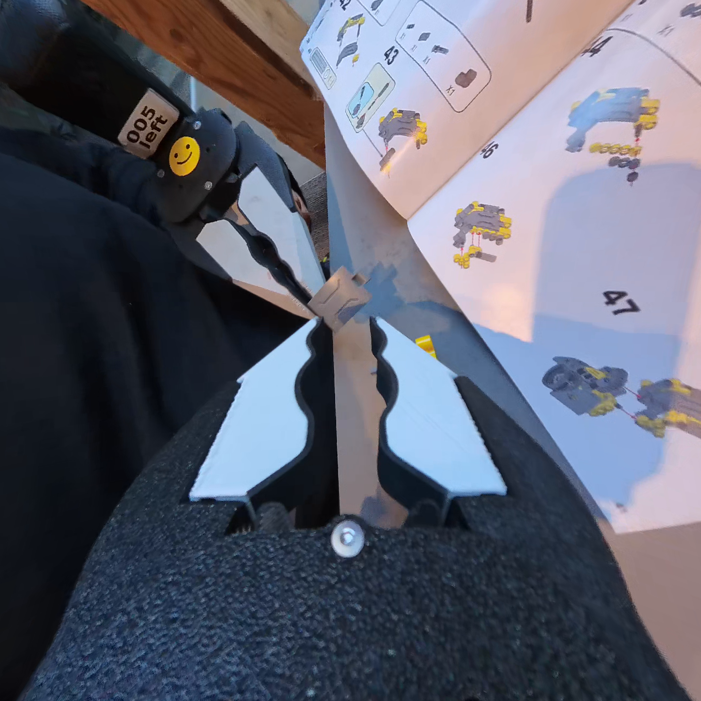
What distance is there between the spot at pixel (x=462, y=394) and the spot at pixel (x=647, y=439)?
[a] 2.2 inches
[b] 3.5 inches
[b]
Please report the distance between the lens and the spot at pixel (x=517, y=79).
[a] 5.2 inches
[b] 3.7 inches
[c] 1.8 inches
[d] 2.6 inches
[a]
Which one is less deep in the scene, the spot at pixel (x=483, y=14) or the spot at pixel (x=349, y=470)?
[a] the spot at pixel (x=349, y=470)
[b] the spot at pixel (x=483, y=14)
[b]
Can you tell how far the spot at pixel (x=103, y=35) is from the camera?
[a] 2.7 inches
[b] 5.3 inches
[b]
